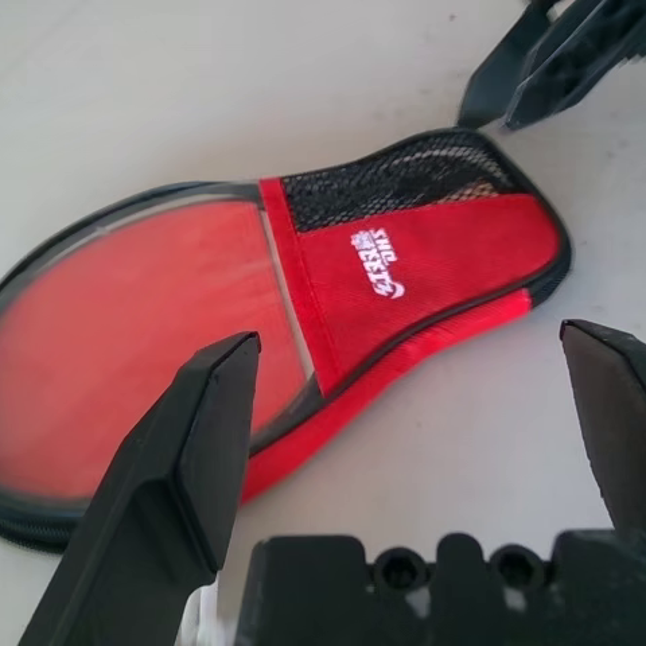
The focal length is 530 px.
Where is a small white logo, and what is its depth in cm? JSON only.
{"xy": [373, 245], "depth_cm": 26.2}
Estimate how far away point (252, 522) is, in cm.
19.8
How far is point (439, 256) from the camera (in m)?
0.252
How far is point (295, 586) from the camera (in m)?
0.061
